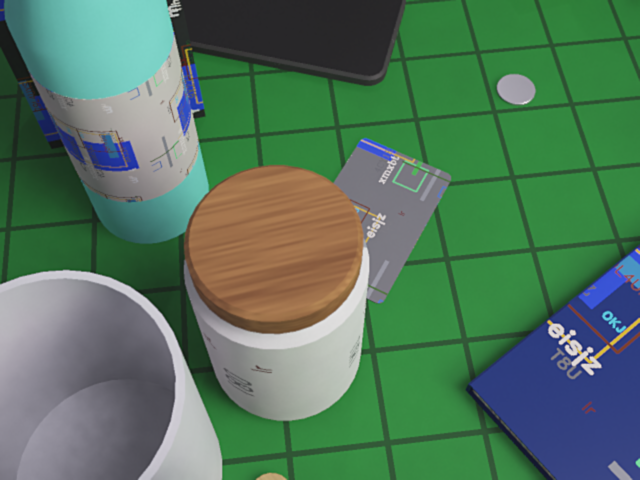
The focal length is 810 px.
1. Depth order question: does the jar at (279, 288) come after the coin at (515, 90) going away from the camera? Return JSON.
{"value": false}
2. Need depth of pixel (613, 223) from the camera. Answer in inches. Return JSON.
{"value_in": 16.5}
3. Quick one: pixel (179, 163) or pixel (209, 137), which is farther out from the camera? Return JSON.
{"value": "pixel (209, 137)"}
